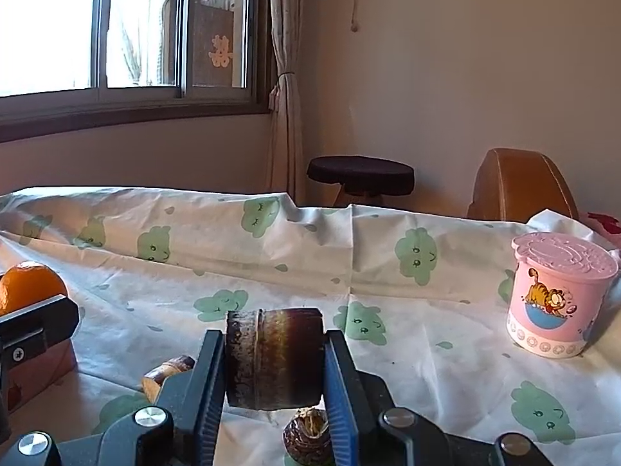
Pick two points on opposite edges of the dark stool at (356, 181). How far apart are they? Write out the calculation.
Physical size ≈ 51.3 cm
Opposite edges: (317, 181), (413, 181)
Size in the image = 413 - 317 = 96 px
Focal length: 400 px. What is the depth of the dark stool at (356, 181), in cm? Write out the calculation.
Depth = focal length · physical size / size in the image = 400 · 51.3 / 96 = 213.8 cm
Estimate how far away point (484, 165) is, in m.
1.51
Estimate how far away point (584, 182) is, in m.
1.75
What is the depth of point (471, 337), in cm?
29.5
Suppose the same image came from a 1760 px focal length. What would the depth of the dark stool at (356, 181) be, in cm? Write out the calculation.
Depth = focal length · physical size / size in the image = 1760 · 51.3 / 96 = 940.5 cm
